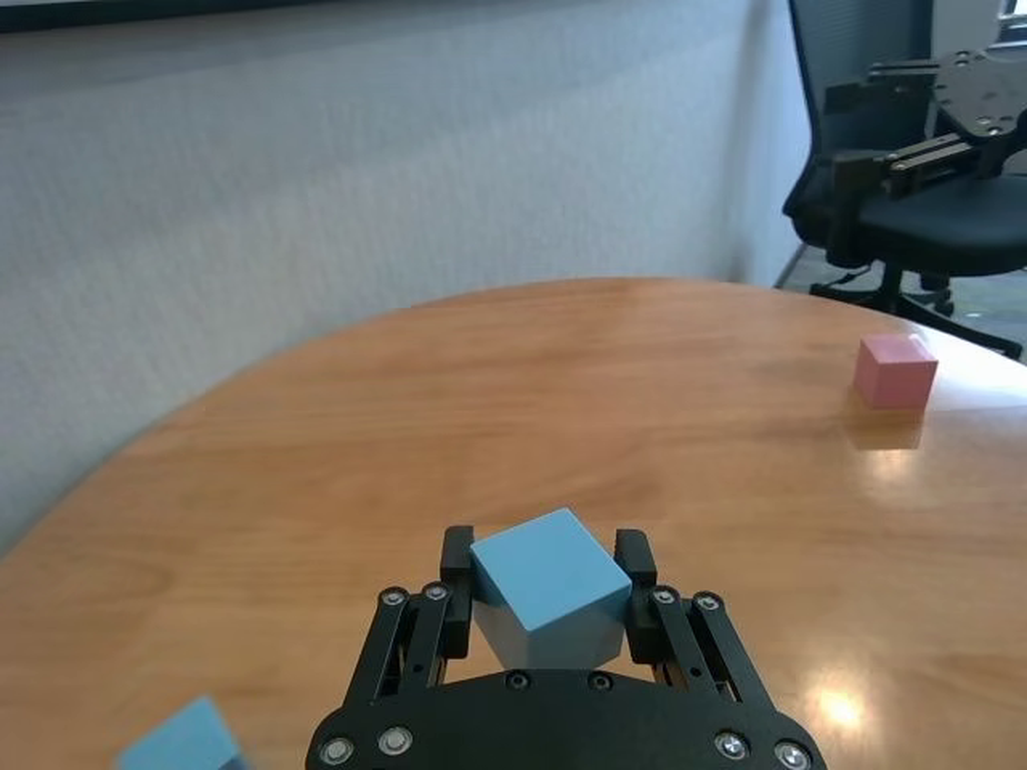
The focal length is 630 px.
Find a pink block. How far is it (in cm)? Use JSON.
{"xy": [896, 368], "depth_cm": 33.8}
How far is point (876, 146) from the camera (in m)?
1.621
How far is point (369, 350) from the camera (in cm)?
49.6
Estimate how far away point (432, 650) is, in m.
0.128
